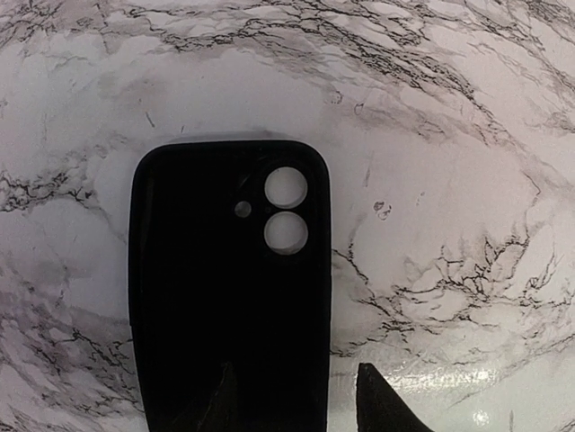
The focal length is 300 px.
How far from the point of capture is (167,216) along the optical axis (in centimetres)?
11.1

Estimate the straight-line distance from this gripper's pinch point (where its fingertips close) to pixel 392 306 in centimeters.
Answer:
5.0

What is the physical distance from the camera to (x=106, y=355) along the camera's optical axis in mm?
112

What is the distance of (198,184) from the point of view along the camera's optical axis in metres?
0.111

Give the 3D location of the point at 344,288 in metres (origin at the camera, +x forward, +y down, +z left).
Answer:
(0.116, 0.026, -0.020)

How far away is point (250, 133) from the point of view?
11.9 cm

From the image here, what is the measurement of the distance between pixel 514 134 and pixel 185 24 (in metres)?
0.175

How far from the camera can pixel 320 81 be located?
0.399 feet

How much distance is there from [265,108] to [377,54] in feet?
0.196

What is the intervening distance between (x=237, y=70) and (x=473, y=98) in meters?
0.114

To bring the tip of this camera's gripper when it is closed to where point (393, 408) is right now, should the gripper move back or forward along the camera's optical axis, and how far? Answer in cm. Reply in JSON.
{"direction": "back", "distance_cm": 2.9}

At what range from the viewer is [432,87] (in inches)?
4.85

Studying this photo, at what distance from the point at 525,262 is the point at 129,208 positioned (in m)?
0.186

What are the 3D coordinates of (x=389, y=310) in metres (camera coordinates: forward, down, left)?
(0.116, 0.036, -0.039)

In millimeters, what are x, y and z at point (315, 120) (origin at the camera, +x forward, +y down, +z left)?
(120, -42, -9)

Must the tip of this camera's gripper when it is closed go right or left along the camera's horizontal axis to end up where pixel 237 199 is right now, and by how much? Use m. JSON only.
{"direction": "left", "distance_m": 0.022}

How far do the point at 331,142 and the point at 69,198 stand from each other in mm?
122

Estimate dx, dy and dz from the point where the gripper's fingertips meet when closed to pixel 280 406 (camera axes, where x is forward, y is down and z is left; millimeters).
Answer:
(17, 23, 6)

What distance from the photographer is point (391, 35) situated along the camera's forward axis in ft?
0.408

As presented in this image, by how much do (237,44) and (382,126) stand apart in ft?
0.248

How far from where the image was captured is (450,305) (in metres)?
0.117

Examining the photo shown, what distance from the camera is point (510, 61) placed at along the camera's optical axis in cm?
12.6
